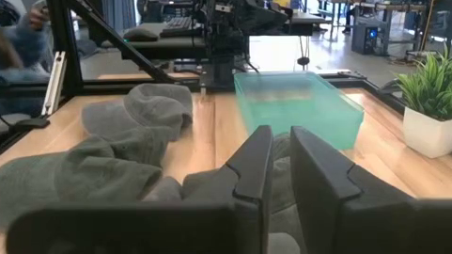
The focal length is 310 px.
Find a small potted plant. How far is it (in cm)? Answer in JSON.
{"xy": [441, 98], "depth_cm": 44.6}
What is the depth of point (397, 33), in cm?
475.7
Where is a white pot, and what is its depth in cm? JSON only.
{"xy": [432, 135], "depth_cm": 46.1}
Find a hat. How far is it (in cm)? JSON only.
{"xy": [107, 172], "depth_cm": 33.7}
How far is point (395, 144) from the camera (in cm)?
52.3
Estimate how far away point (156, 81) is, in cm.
77.7
